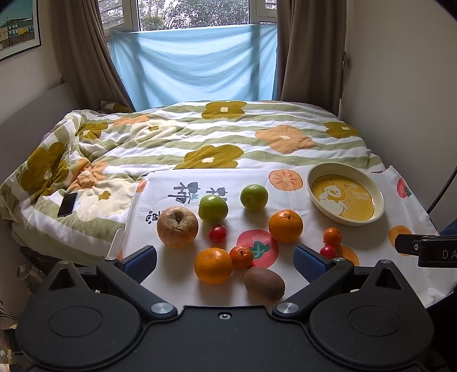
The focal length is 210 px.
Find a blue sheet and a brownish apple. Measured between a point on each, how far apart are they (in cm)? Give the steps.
Blue sheet: at (197, 63), depth ≈ 138.2 cm
Brownish apple: at (177, 226), depth ≈ 32.8 cm
Gap across the image ≈ 108.4 cm
Depth gap = 138.2 − 32.8 = 105.4 cm
Straight-line distance = √(gap across the image² + depth gap²) = √(108.4² + 105.4²) = 151.2 cm
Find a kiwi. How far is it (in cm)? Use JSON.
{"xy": [264, 283], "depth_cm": 27.8}
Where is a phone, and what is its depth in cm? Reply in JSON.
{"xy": [67, 204], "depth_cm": 70.3}
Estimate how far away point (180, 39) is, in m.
1.24
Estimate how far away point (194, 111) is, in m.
1.26
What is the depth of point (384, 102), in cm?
88.1
